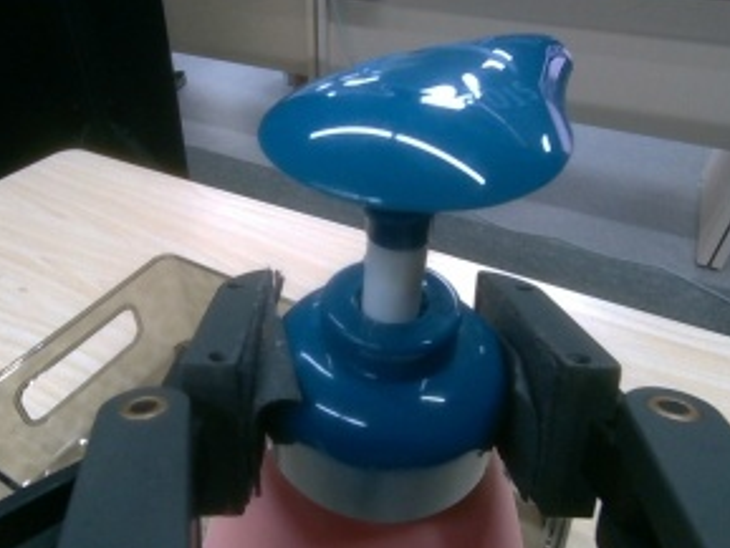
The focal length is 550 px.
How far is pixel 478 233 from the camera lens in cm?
170.1

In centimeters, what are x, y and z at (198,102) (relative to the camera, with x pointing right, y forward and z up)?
(-75.5, 242.7, 77.6)

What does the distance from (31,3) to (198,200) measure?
0.909m

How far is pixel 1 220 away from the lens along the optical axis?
505mm

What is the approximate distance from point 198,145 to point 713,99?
1.672 meters

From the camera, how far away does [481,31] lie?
4.764ft

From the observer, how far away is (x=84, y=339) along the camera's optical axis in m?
0.297

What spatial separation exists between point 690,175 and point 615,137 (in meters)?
0.325

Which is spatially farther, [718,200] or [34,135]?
[718,200]

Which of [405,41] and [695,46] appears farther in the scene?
[405,41]

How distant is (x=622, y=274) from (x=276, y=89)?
1.721 metres

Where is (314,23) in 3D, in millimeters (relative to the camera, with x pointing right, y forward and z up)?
(-152, 1615, 740)

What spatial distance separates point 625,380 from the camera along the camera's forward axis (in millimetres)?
370

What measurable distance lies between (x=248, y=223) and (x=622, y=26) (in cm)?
119.8

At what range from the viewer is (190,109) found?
7.749 feet

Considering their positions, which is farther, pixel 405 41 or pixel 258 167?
pixel 258 167

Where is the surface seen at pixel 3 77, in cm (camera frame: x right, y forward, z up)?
(-74.0, 106.4, 40.5)

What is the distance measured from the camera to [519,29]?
1412mm

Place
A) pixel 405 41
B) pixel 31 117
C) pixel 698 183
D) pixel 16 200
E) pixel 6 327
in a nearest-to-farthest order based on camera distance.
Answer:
pixel 6 327
pixel 16 200
pixel 31 117
pixel 405 41
pixel 698 183

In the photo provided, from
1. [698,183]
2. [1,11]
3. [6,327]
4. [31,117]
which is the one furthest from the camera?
[698,183]

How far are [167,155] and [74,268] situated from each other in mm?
1006

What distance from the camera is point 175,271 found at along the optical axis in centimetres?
34.2

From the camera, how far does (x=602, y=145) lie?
213.6 cm
